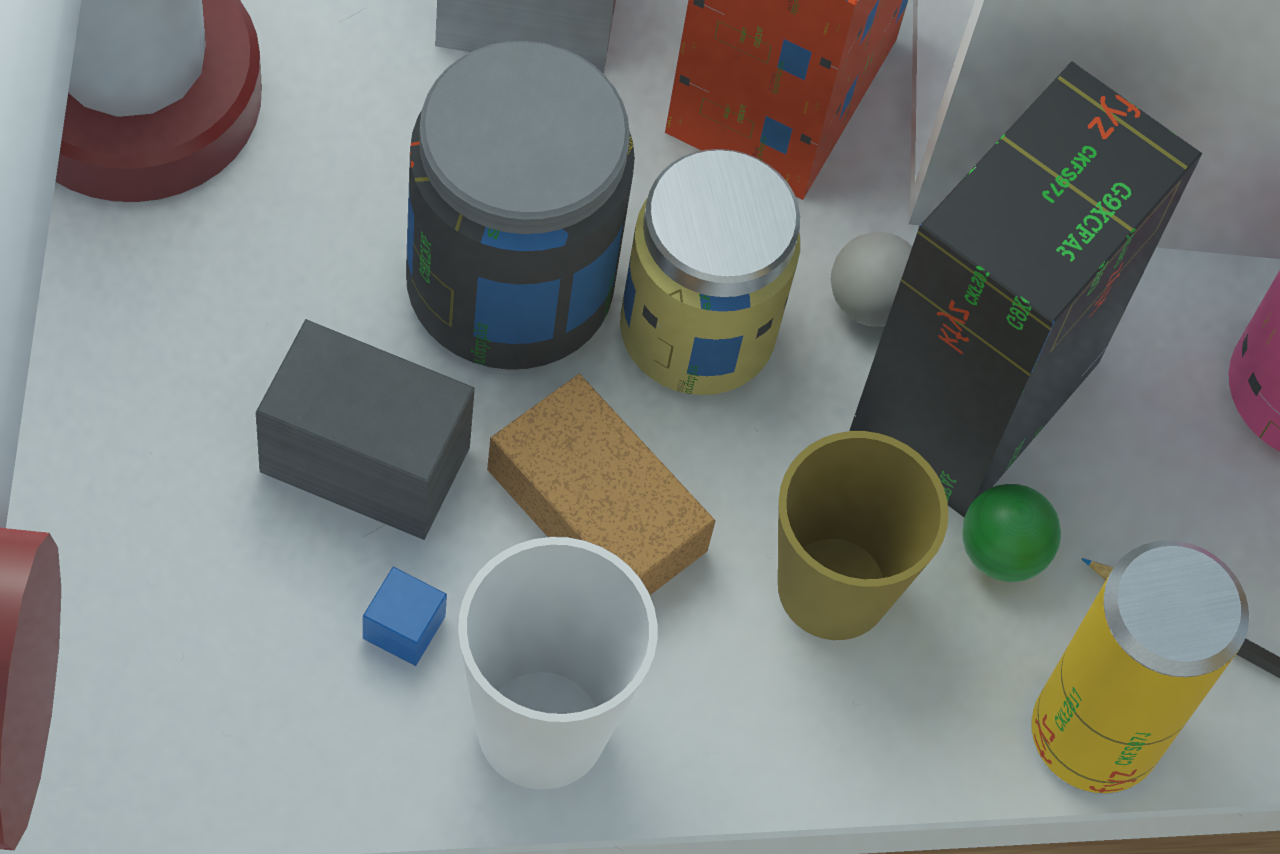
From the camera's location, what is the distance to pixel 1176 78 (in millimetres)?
1147

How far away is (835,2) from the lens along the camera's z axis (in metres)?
1.13

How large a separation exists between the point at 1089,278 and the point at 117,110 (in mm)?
414

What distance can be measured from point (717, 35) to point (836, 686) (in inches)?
10.60

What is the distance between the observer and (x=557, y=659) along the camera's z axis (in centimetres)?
113.6

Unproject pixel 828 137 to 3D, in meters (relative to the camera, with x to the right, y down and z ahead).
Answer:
(0.080, -0.123, 1.238)

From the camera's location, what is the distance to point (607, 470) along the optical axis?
45.55 inches

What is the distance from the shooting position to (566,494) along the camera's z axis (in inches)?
45.30

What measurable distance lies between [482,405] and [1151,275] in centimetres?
29.8

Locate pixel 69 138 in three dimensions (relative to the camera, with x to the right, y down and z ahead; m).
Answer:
(-0.236, -0.119, 1.199)

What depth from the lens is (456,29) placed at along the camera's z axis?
1262mm

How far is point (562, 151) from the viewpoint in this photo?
3.650 feet

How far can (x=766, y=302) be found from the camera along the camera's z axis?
114.7cm

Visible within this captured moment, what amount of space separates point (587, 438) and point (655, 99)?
188 millimetres

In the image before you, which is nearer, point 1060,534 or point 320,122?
point 1060,534

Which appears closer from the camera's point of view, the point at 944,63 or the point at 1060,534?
the point at 1060,534

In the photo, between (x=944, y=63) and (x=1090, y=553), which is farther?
(x=944, y=63)
